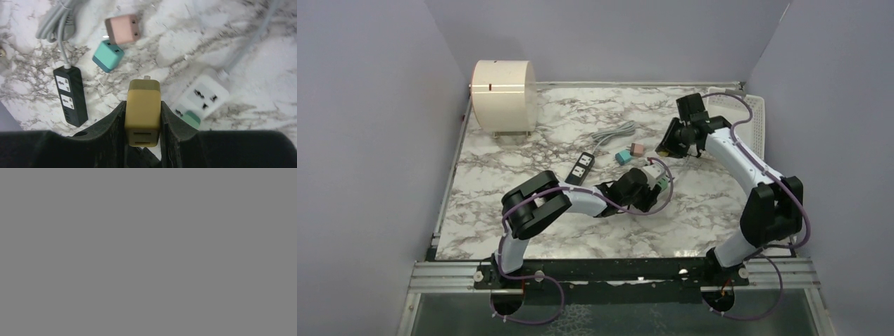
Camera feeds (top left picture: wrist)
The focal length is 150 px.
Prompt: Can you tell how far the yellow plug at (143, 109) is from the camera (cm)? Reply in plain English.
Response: Along the camera's viewing axis, the yellow plug at (143, 109) is 11.8 centimetres out.

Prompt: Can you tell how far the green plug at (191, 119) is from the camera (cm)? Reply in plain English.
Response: Along the camera's viewing axis, the green plug at (191, 119) is 25.8 centimetres out.

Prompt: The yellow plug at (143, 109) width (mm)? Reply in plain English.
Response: The breadth of the yellow plug at (143, 109) is about 27 millimetres.

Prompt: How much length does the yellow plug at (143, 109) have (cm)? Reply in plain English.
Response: The object referred to as the yellow plug at (143, 109) is roughly 5.7 centimetres long.

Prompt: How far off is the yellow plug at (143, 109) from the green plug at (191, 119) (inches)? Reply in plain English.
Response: The straight-line distance between the green plug at (191, 119) and the yellow plug at (143, 109) is 6.5 inches.

